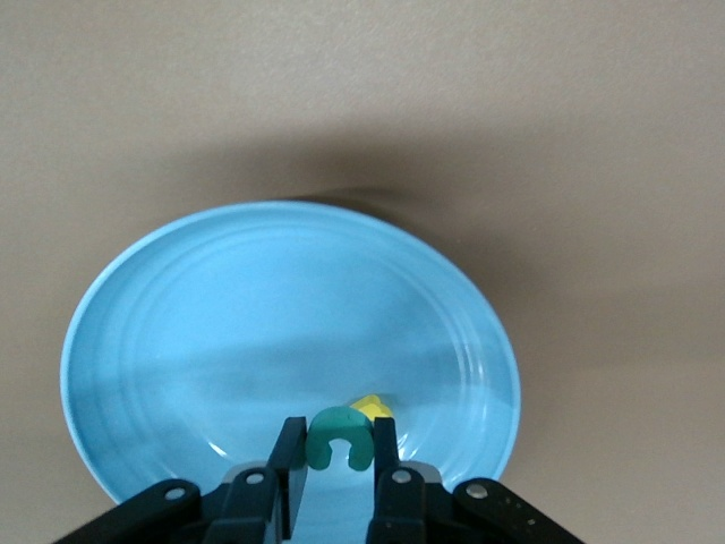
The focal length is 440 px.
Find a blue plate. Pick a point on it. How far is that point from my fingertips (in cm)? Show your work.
Where the fingertips would meet: at (338, 443), depth ≈ 16.4 cm
Blue plate: at (247, 316), depth ≈ 19.4 cm
Ahead = object depth − fingertip depth = 19.4 − 16.4 = 3.0 cm
Right of the fingertips ≈ -4.2 cm
Down from the fingertips ≈ -4.5 cm
Distance = √(ahead² + right² + down²) = √(3.0² + (-4.2)² + (-4.5)²) = 6.8 cm
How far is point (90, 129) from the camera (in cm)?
16.9
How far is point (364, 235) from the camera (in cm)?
16.8
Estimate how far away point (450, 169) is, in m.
0.177
